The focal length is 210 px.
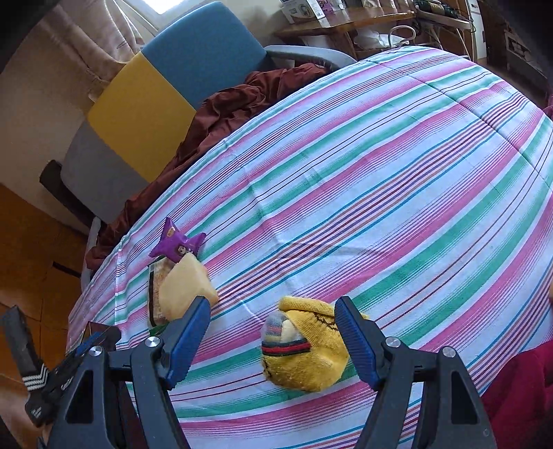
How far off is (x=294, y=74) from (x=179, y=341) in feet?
1.855

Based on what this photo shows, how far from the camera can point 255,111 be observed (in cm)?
45.9

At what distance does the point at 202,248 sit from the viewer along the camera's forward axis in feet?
0.865

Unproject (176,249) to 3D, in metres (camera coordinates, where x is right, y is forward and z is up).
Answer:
(-0.119, 0.245, -0.011)

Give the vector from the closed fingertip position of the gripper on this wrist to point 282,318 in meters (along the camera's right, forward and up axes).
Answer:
(0.006, 0.002, -0.014)

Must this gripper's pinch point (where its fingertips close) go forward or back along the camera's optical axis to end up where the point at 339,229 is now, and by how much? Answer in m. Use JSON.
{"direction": "forward", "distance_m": 0.057}

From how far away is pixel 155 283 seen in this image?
0.828 feet

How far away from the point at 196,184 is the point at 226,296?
8.23 inches

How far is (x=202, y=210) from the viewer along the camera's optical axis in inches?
11.73

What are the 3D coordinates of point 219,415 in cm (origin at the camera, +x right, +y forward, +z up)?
(-5.3, 15.7, -17.8)

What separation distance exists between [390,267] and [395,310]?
36 mm

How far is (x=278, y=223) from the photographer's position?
22.3 cm

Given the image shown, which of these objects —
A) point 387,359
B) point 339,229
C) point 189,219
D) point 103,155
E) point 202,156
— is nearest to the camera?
point 387,359

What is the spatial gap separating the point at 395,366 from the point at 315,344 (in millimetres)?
70

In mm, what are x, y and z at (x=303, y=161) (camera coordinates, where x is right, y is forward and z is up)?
(38, 242, 95)

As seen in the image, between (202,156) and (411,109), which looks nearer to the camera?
(411,109)

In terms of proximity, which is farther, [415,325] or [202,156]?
[202,156]

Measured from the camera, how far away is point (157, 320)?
8.89 inches

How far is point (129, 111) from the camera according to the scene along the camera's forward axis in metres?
0.594

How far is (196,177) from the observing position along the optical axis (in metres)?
0.343

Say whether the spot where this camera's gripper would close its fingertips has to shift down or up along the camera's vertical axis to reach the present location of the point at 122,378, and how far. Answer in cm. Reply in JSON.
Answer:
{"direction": "down", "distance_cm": 1.9}

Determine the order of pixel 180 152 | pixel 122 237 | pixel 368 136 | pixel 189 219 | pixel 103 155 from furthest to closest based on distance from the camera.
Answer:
pixel 103 155
pixel 180 152
pixel 122 237
pixel 189 219
pixel 368 136

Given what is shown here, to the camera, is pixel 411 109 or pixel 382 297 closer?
pixel 382 297

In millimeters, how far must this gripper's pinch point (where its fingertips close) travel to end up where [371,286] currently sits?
81

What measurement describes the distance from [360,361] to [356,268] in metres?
0.103

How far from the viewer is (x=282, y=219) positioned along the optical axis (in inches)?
8.75

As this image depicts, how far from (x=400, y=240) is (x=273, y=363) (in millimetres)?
136
